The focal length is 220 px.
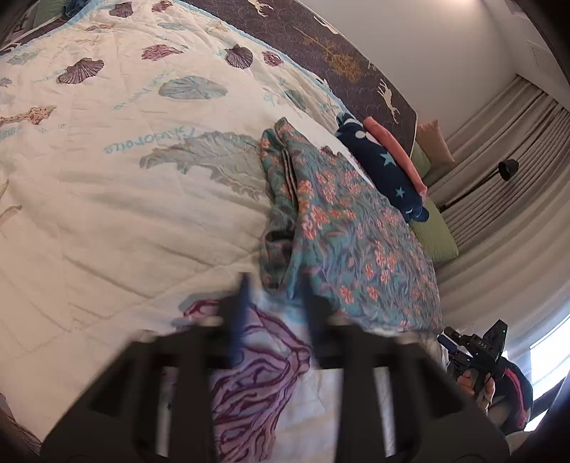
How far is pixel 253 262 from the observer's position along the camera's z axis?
142 millimetres

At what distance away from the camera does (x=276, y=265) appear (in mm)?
147

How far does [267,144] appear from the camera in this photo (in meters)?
0.240

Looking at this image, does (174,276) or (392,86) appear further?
(392,86)

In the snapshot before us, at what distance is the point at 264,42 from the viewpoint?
0.672 m

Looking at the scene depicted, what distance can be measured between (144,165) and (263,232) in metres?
0.106

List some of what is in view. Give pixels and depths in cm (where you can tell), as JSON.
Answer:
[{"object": "white seashell-print quilt", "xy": [106, 199], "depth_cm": 11.2}, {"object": "black lamp", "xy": [507, 166]}]

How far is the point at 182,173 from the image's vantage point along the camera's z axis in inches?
5.98

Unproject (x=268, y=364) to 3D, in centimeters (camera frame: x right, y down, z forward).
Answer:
(-0.4, 7.8, 10.6)

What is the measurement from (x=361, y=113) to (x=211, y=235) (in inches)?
43.01

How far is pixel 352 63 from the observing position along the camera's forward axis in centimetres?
89.4

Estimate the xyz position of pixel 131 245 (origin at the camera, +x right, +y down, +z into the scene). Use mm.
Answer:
(-81, 11, 104)

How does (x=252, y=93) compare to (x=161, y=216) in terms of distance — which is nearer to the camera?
(x=161, y=216)

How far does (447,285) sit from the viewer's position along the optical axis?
1047 mm

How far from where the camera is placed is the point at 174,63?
11.93 inches

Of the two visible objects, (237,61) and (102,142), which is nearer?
(102,142)

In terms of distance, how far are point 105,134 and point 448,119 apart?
199.0 cm

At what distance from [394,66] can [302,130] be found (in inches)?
49.66
